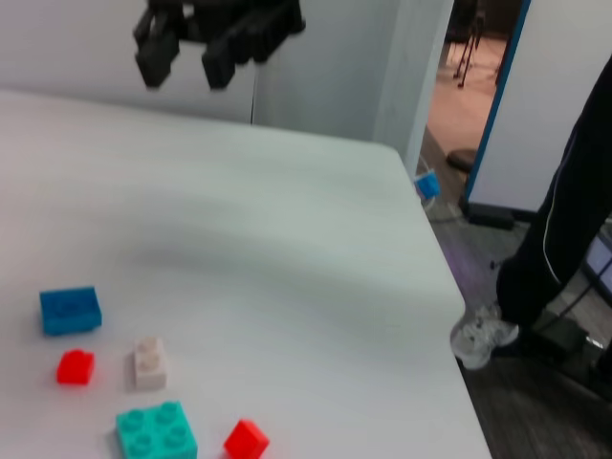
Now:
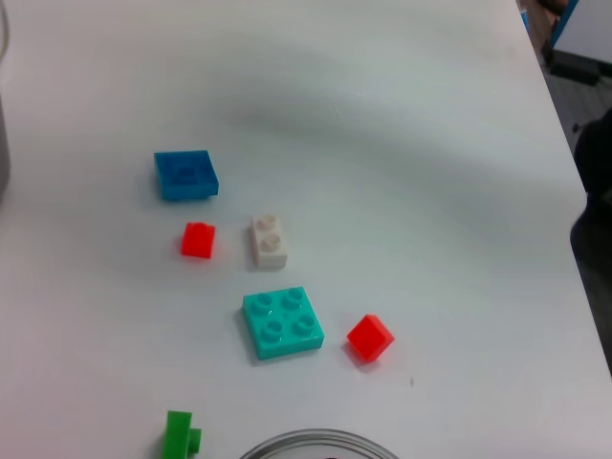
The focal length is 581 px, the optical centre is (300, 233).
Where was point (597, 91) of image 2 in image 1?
[514, 234]
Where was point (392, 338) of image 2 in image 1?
[267, 442]
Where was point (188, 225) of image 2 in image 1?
[65, 353]
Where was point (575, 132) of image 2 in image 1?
[493, 269]
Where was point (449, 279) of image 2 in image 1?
[333, 384]
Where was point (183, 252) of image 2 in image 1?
[58, 381]
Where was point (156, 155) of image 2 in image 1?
[41, 294]
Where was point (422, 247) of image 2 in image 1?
[306, 356]
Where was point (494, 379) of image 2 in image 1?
out of view
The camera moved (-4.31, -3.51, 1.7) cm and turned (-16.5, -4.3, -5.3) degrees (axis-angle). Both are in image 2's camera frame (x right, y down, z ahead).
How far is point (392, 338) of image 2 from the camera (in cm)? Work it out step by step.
Same point in image 1: (267, 442)
Lens distortion: small
Corrected for the turn = (267, 442) rotated by (16.5, 4.3, 5.3) degrees = (301, 265)
Disparity in x = 301 - 392 = -91 px
Pixels from centre = 301 - 300 = 1 px
Depth = (focal length * move right - pixels from centre * move ahead) / disparity = (581 * (-4.31) - 1 * 1.7) / (-91) = (-2504.11 - 1.7) / (-91) = -2505.81 / (-91) = 27.5 cm
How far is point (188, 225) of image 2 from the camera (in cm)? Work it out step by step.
Same point in image 1: (65, 353)
Lens distortion: small
Corrected for the turn = (65, 353) rotated by (16.5, 4.3, 5.3) degrees = (115, 164)
Disparity in x = 115 - 188 = -73 px
Pixels from centre = 115 - 300 = -185 px
Depth = (focal length * move right - pixels from centre * move ahead) / disparity = (581 * (-4.31) - (-185) * 1.7) / (-73) = (-2504.11 - (-314.5)) / (-73) = -2189.61 / (-73) = 30.0 cm
